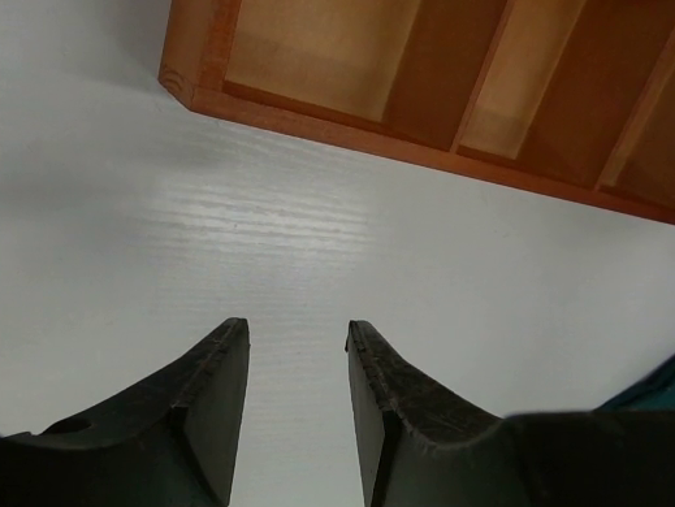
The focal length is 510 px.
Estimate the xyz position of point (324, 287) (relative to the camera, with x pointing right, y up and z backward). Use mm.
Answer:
(-6, -16, -236)

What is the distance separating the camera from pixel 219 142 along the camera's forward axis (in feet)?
0.607

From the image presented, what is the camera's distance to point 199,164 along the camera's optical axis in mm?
185

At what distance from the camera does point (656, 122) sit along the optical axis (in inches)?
11.14

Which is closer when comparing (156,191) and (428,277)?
(156,191)

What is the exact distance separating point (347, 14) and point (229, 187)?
2.99 inches

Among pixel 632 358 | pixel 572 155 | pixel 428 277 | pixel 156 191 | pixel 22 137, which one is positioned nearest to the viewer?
pixel 22 137

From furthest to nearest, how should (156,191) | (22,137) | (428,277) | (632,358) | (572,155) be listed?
1. (632,358)
2. (428,277)
3. (572,155)
4. (156,191)
5. (22,137)

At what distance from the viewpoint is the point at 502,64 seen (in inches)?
8.95

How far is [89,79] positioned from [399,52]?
113mm

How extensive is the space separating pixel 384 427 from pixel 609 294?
13.01 inches

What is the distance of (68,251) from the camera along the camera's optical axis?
0.176 m

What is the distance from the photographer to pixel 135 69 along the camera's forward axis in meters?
0.162

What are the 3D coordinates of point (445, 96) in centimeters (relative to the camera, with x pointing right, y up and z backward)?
(3.7, 5.4, -17.9)

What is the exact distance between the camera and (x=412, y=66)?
0.641ft

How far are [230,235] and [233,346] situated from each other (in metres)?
0.087

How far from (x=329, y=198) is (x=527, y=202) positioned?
119 mm

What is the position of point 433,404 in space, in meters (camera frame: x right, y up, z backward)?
(0.016, -0.025, -0.082)

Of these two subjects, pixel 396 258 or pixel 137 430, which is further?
pixel 396 258

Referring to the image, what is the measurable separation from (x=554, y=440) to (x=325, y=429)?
0.859 feet

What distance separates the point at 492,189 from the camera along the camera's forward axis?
25.9 centimetres

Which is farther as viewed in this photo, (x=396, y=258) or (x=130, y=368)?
(x=396, y=258)

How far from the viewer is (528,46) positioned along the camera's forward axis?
9.05 inches
